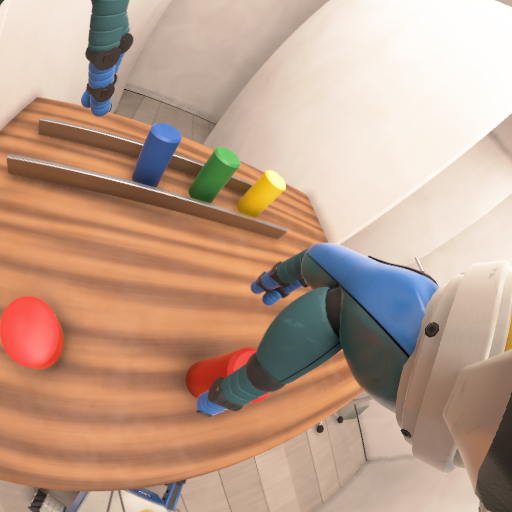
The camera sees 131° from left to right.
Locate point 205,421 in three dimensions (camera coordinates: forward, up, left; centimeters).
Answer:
(22.6, -21.1, 6.4)

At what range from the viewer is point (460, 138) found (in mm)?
375

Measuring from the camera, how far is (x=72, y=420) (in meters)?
0.131

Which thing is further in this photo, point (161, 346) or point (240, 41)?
point (240, 41)

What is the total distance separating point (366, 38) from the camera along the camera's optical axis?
61.1 cm

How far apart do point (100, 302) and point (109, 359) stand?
0.071 metres

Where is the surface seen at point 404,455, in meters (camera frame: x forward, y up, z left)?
(0.996, -1.625, -1.210)

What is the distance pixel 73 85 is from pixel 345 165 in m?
1.014

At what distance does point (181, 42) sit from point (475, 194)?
2905 millimetres

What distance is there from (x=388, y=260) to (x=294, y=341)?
1470 millimetres

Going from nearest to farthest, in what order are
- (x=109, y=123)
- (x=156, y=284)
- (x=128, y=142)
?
1. (x=156, y=284)
2. (x=128, y=142)
3. (x=109, y=123)

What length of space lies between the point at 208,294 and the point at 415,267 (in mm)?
1661

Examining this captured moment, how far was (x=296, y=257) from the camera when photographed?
0.149 m

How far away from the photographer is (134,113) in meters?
1.642

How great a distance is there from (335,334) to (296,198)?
70.8cm

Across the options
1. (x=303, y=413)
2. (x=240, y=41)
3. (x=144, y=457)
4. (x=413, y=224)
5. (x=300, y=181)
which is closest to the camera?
(x=144, y=457)

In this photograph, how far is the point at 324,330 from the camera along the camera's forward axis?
0.253 ft

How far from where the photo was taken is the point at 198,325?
29.8 cm

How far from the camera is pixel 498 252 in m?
0.868

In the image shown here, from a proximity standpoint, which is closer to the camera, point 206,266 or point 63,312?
point 63,312

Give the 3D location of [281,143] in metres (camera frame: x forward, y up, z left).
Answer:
(0.996, 0.552, -0.125)

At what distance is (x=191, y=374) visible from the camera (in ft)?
0.774

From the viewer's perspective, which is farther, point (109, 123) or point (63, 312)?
point (109, 123)
